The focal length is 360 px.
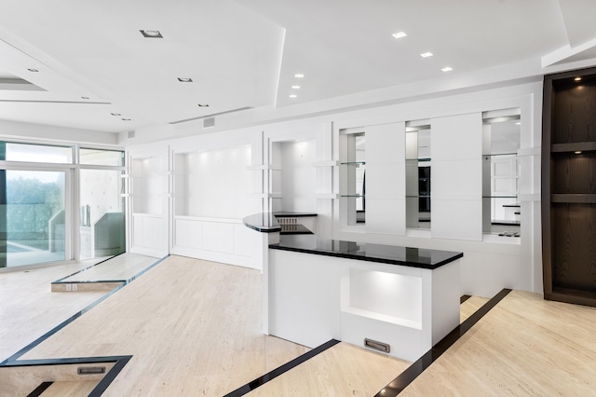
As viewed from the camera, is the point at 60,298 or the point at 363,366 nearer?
the point at 363,366

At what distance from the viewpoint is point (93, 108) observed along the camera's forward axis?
21.4ft

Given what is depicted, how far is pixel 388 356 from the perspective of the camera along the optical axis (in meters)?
2.82

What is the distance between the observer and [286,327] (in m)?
3.48

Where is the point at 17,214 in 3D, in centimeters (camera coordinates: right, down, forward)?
(-598, 35, 773)

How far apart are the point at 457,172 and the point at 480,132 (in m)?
0.53

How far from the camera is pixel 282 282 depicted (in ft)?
11.5

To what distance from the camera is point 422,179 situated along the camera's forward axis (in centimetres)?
488

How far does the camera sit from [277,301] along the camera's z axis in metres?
3.54

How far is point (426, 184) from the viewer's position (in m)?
4.82

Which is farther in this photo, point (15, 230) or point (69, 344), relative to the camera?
point (15, 230)

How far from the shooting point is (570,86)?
3.78m

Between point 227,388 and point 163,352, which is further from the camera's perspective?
point 163,352

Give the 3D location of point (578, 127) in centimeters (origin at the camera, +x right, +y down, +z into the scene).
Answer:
(291, -74, 376)

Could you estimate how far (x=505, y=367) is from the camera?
242 centimetres

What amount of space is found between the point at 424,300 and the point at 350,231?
2.83m

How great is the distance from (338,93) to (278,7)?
2509 millimetres

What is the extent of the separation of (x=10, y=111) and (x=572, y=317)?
8.82 m

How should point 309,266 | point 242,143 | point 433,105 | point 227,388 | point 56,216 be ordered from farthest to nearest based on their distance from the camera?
point 56,216 → point 242,143 → point 433,105 → point 309,266 → point 227,388

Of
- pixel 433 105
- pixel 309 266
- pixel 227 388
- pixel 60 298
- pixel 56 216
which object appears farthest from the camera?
pixel 56 216

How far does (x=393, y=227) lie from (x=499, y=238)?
4.23ft

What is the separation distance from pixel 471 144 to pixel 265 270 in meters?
2.87

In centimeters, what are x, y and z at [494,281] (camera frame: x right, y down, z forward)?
(232, 98, 427)
